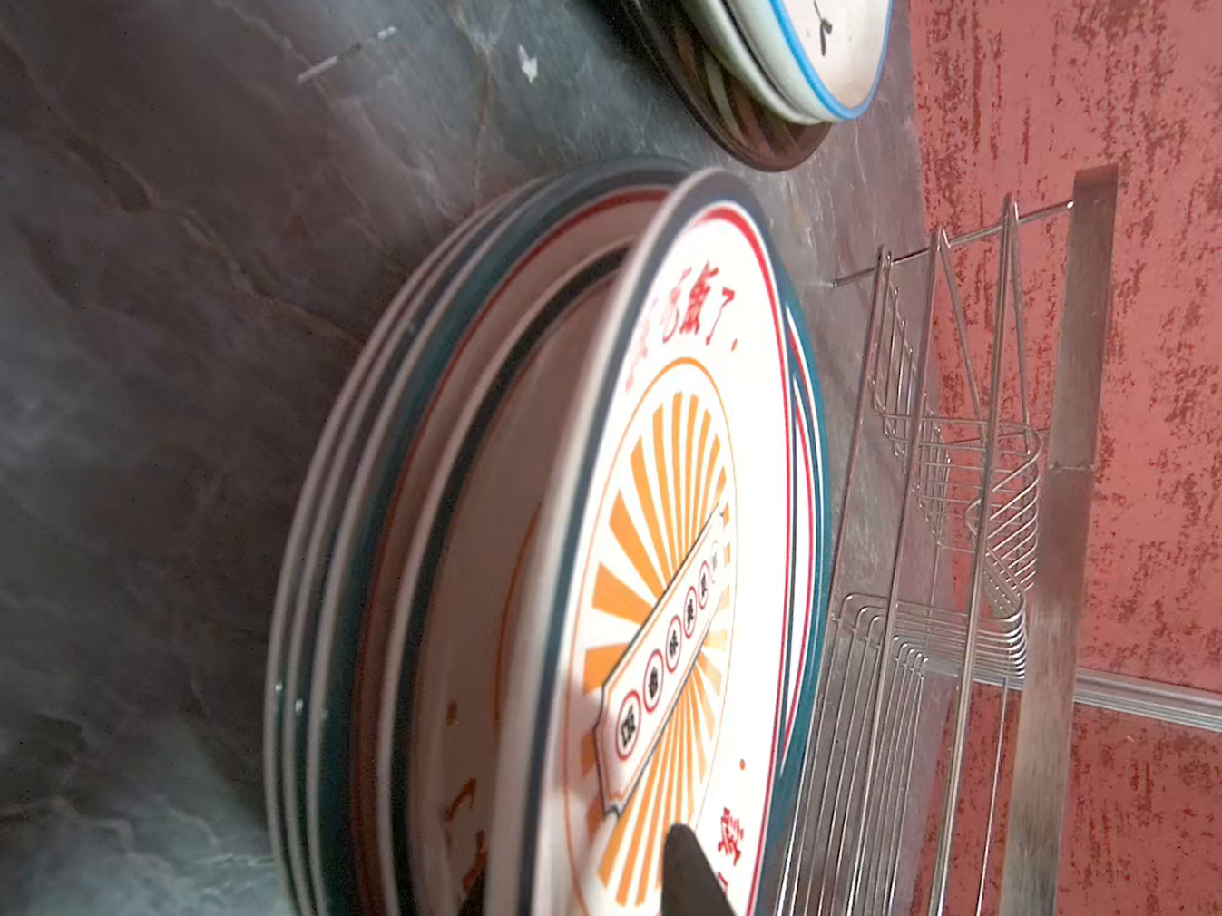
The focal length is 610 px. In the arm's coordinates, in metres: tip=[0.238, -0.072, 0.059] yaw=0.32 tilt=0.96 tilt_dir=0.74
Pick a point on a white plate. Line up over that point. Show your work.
White plate: at (823, 24)
Where the gripper would land: (384, 758)
Error right in the image ≈ 0.149 m
Error up in the image ≈ 0.187 m
Image right, in the arm's axes = (cos(yaw), sin(yaw)) = (cos(0.32), sin(0.32)) = (0.949, 0.315)
Image up, in the arm's axes = (-sin(yaw), cos(yaw)) = (-0.315, 0.949)
Move = error right × image right + error up × image up = 0.149 × (0.949, 0.315) + 0.187 × (-0.315, 0.949) = (0.082, 0.224) m
New position = tip + move = (0.238, -0.072) + (0.082, 0.224) = (0.320, 0.152) m
Length of the move = √(0.082² + 0.224²) = 0.239 m
Lined up before the move (within 0.02 m)? 0.239 ≥ 0.02, so no
